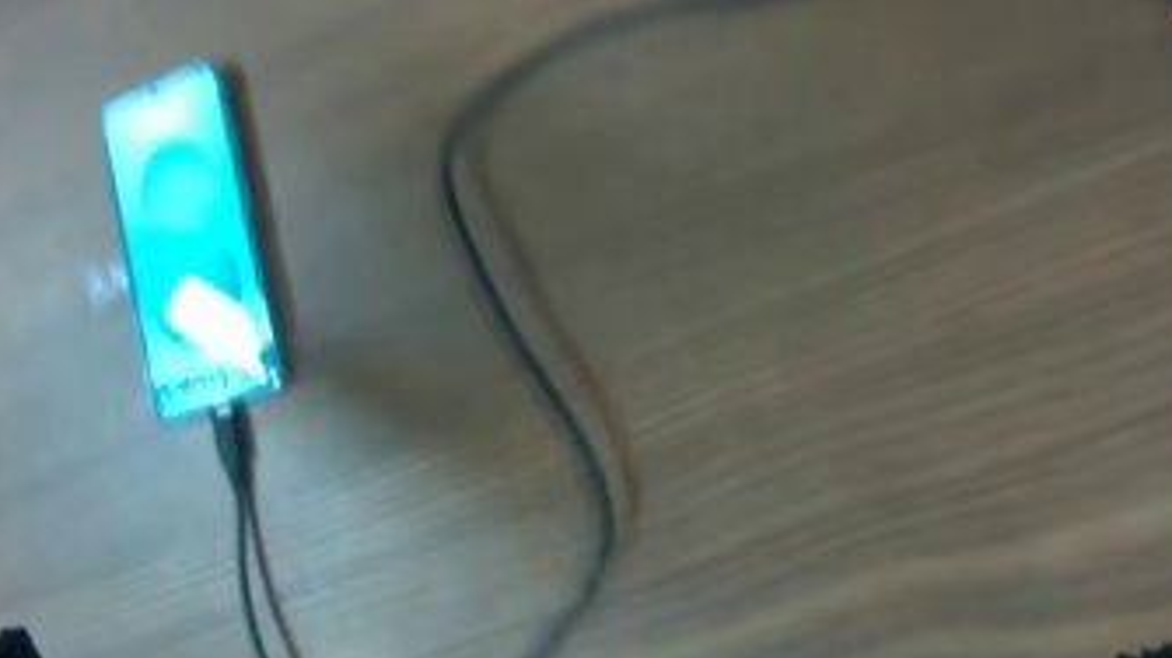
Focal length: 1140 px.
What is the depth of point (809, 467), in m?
0.399
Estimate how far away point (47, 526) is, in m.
0.522
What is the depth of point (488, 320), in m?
0.449
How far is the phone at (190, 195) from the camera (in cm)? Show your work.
Actual size ≈ 15.0 cm
Endpoints: (169, 74), (227, 405)
Size in pixels = √((227 - 169)² + (405 - 74)²) = 336 px
Distance from the camera = focal length × actual size / size in pixels = 1140 × 15.0 / 336 = 50.9 cm
